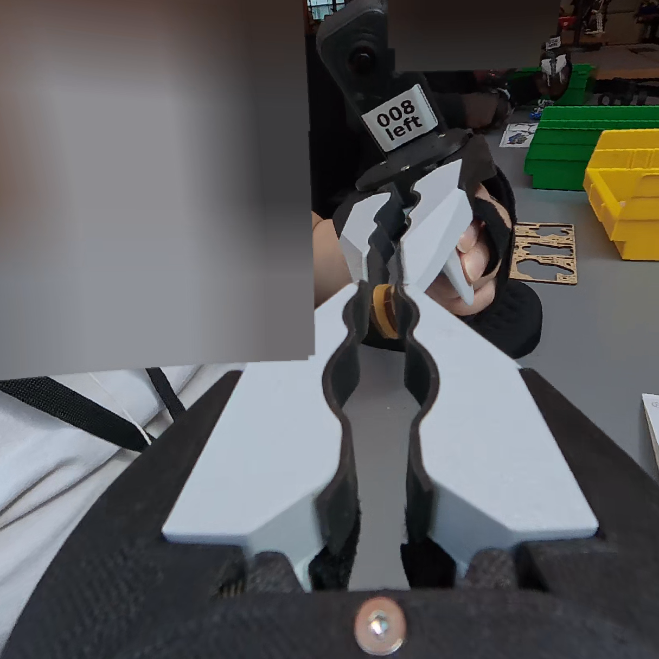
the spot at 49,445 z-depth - 25 cm
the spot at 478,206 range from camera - 20 cm
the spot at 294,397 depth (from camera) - 9 cm
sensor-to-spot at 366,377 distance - 37 cm
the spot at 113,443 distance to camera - 27 cm
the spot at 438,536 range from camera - 7 cm
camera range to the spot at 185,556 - 7 cm
